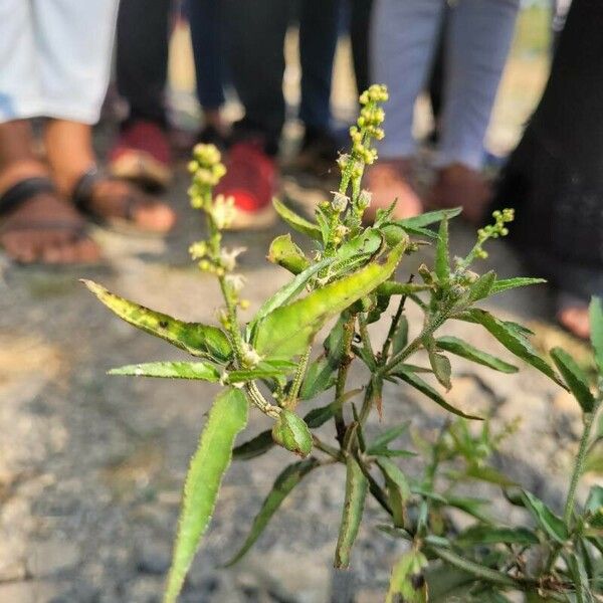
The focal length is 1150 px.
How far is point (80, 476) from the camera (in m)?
1.17
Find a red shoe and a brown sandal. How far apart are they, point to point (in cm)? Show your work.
Red shoe: pixel (250, 186), depth ≈ 182.7 cm
Brown sandal: pixel (126, 203), depth ≈ 173.7 cm
Offset in the image plane ≈ 18.8 cm
Depth offset = 182.7 - 173.7 = 9.0 cm
Distance = √(offset in the image plane² + depth offset²) = √(18.8² + 9.0²) = 20.8 cm
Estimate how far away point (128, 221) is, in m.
1.73
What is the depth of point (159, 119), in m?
2.04
